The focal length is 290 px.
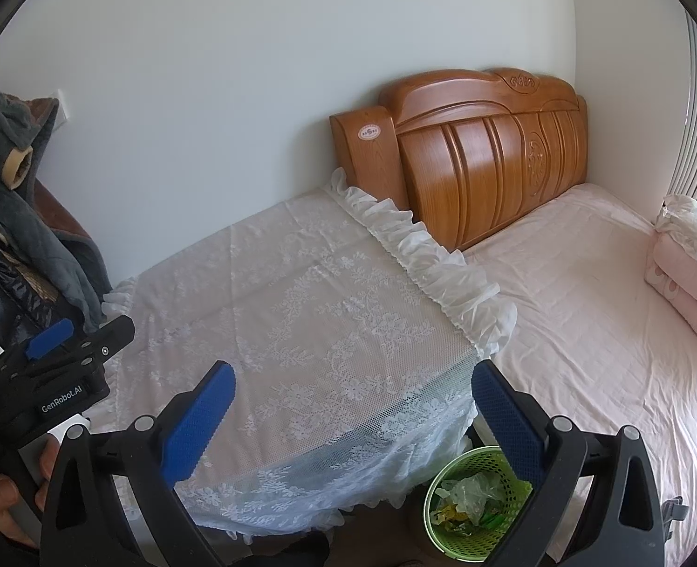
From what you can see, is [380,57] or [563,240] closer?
[380,57]

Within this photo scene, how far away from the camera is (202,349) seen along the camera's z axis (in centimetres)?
42.3

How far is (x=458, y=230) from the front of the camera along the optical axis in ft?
2.765

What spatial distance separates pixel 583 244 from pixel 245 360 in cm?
121.2

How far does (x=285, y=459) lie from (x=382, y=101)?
77.7 centimetres

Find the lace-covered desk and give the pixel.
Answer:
(307, 302)

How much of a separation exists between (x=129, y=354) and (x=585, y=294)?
1247 mm

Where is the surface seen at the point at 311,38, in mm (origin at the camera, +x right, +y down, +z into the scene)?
(-92, -590, 500)

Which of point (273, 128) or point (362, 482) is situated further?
point (273, 128)

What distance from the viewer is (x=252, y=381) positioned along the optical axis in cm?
37.3

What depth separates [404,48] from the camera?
0.591 metres

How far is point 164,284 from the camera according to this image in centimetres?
56.8

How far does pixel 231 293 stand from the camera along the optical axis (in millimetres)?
505

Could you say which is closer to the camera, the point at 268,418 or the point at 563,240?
the point at 268,418

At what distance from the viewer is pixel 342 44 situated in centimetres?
53.8

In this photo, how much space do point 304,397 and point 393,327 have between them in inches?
6.24

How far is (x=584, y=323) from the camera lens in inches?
25.38

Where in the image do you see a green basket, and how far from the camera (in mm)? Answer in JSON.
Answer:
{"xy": [474, 503], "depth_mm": 503}

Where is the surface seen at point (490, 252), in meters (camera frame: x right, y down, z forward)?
(0.487, -0.106, 0.896)
